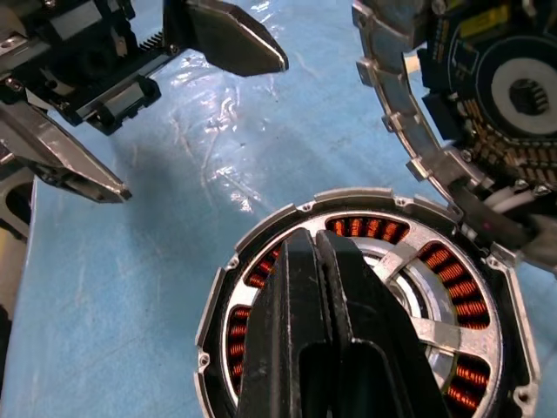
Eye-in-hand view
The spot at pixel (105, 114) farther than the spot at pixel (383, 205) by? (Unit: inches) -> 1.7 in
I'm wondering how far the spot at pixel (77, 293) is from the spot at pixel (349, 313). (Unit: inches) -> 7.0 in
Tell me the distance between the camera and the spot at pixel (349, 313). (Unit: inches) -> 2.5 in
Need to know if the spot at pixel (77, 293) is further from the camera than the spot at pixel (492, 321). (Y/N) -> Y
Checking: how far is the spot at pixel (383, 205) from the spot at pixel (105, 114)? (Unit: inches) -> 5.2 in
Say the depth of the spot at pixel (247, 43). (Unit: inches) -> 5.4 in
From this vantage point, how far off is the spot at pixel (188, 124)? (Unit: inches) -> 10.1 in
